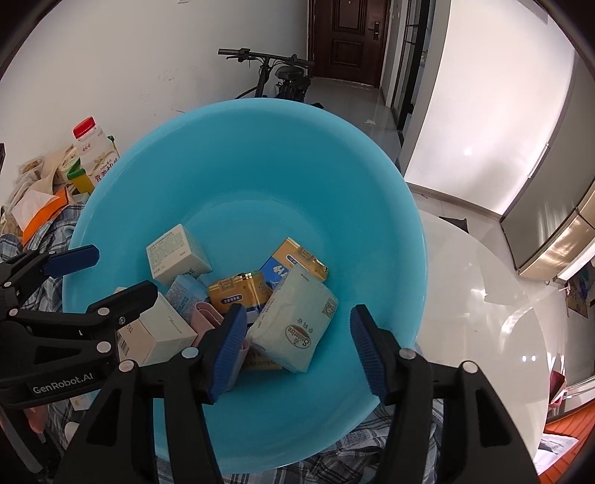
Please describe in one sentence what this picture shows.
A black gripper is positioned over a large light-blue tub containing several small boxes and packets, with a glossy white table and a bicycle visible in the room behind it.

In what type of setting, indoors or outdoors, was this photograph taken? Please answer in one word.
Indoors

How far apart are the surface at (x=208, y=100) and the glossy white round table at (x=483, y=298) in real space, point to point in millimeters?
Close to 1528 mm.

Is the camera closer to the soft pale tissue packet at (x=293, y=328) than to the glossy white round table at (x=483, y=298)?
Yes.

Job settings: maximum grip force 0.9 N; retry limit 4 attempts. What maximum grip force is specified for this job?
0.9 N

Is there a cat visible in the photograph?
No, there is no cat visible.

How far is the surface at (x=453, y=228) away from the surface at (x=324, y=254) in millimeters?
The distance is about 256 mm.

